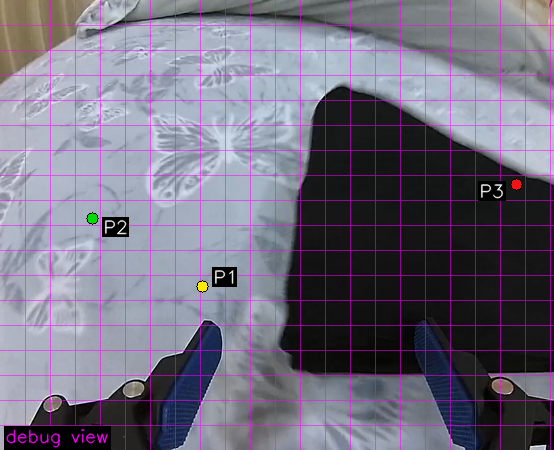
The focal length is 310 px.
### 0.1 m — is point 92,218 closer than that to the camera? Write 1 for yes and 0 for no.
0

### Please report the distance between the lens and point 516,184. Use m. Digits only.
0.187

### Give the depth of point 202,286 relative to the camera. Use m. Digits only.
0.178

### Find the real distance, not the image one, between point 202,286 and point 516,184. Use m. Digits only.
0.237

